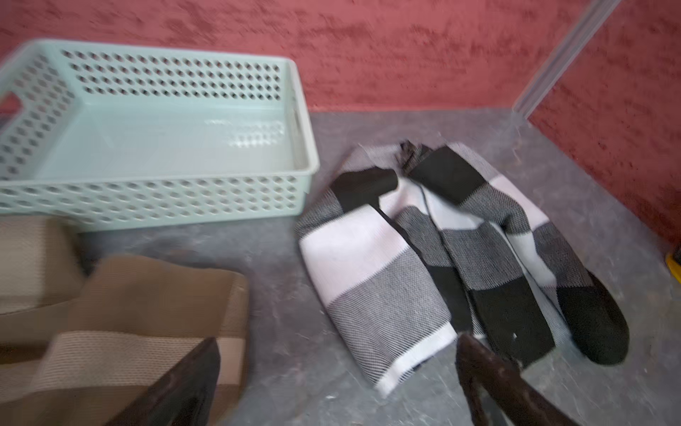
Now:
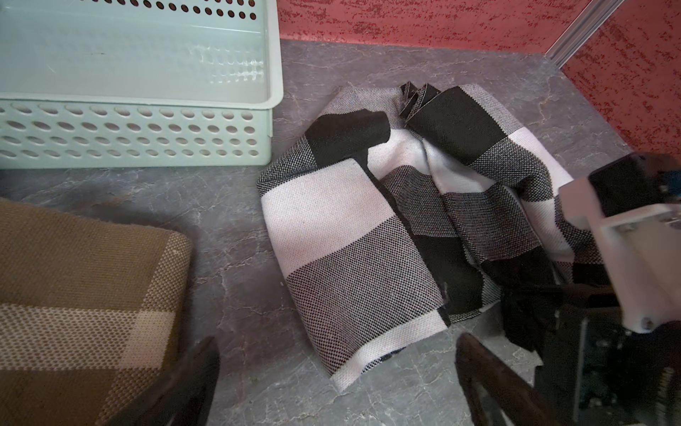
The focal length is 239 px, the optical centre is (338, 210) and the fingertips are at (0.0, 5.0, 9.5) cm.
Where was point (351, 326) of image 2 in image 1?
[385, 342]
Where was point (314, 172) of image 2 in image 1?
[340, 218]
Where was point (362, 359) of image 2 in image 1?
[398, 369]
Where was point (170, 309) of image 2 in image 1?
[241, 336]
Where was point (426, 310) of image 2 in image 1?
[444, 323]
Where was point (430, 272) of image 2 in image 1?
[440, 293]
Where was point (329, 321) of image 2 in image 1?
[368, 338]
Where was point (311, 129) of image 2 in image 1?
[335, 184]
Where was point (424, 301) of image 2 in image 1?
[442, 315]
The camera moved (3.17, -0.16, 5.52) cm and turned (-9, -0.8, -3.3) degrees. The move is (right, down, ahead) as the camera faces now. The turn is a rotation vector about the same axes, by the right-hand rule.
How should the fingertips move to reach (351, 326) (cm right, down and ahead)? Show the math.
Match in image 1: (385, 342)
Lens distortion: small
With the camera's turn undone = (385, 342) rotated by (9, 0.8, 3.3) degrees = (379, 299)
Disparity in x = 379 - 351 = 28 px
Pixels from centre = 379 - 338 = 41 px
Depth = (focal length · move right - pixels from centre · move ahead) / disparity = (239 · 3.17 - 41 · 5.52) / 28 = (757.63 - 226.32) / 28 = 531.31 / 28 = 19.0 cm
Right of the camera ≈ 1.1 cm
Down from the camera ≈ 8.7 cm
Offset = (right, down, depth) - fingertips = (1.1, 8.7, 19.0) - (0.0, 5.0, 9.5) = (1.1, 3.7, 9.5) cm
Would the fingertips close on that exact spot? no
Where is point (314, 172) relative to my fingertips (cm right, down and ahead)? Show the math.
Match in image 1: (340, 218)
Lens distortion: small
With the camera's turn undone = (340, 218) rotated by (9, 0.8, 3.3) degrees = (344, 181)
Disparity in x = 344 - 314 = 30 px
Pixels from centre = 344 - 338 = 6 px
Depth = (focal length · move right - pixels from centre · move ahead) / disparity = (239 · 3.17 - 6 · 5.52) / 30 = (757.63 - 33.12) / 30 = 724.51 / 30 = 24.2 cm
Right of the camera ≈ -2.4 cm
Down from the camera ≈ -3.6 cm
Offset = (right, down, depth) - fingertips = (-2.4, -3.6, 24.2) - (0.0, 5.0, 9.5) = (-2.4, -8.6, 14.7) cm
Would the fingertips close on that exact spot? no
